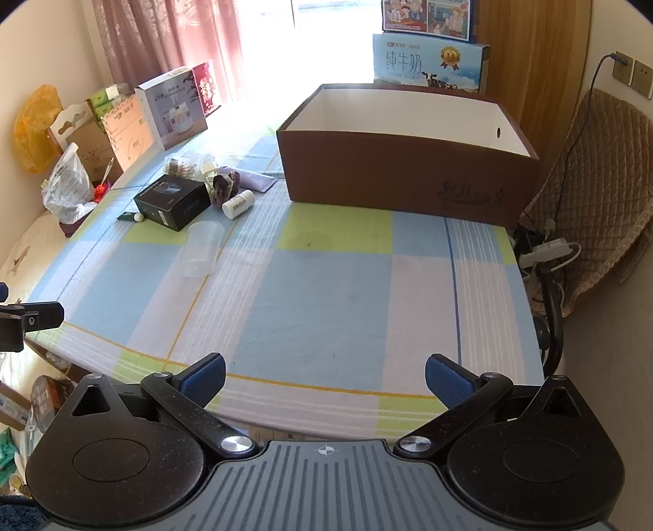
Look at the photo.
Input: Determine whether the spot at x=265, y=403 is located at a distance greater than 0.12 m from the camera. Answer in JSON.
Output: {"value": true}
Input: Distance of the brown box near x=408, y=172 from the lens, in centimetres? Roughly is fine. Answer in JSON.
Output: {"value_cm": 36}
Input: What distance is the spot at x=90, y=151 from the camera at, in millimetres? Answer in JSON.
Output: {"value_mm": 1015}
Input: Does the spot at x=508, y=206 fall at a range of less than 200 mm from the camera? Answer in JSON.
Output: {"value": false}
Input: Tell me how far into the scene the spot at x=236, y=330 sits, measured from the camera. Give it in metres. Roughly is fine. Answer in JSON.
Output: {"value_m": 0.32}
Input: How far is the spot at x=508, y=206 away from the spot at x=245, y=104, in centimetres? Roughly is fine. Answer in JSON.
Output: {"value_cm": 81}
